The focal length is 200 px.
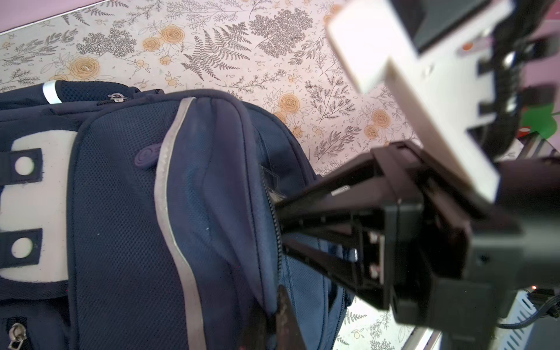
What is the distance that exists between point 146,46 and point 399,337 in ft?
1.904

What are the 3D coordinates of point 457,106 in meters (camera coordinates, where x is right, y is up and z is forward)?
(0.070, 0.027, 0.074)

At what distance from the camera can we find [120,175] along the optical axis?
14.5 centimetres

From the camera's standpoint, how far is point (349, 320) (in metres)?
0.266

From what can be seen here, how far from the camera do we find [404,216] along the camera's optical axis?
0.258ft

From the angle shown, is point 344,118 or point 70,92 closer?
point 70,92

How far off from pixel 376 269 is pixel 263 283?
5.7 cm

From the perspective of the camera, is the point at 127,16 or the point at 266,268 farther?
the point at 127,16

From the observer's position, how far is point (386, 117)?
38.2 cm

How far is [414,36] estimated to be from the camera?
6.6cm

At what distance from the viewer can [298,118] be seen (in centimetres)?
34.7

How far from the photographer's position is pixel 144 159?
0.473 ft

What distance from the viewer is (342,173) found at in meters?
0.122

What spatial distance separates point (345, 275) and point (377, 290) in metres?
0.017

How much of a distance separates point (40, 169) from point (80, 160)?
4.5 cm

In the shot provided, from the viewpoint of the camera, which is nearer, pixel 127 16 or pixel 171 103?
pixel 171 103

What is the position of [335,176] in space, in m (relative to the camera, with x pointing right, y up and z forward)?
(0.040, 0.004, 0.123)

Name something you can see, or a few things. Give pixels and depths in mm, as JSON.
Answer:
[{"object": "bag", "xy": [121, 242], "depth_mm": 130}]
